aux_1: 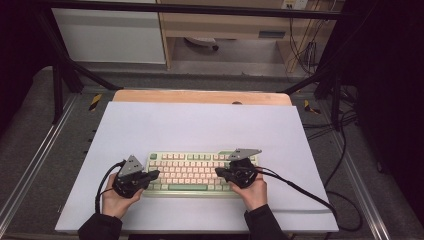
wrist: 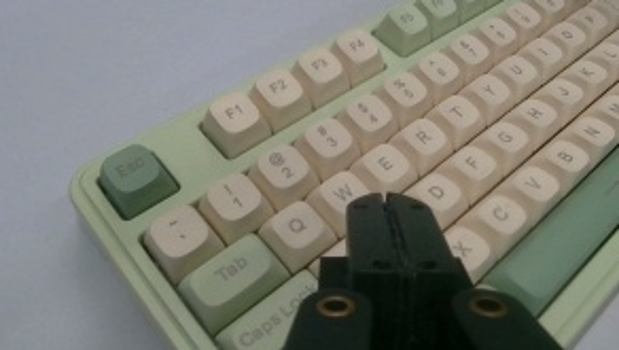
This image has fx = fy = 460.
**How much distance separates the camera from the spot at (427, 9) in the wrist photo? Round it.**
0.20 metres

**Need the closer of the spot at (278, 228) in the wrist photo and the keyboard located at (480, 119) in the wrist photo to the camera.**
the spot at (278, 228) in the wrist photo

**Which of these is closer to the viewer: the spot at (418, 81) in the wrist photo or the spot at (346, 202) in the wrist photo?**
the spot at (346, 202) in the wrist photo

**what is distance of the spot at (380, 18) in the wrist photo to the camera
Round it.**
0.20 metres

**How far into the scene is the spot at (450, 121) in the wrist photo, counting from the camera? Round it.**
0.17 metres

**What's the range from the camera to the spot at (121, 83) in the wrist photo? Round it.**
0.23 metres

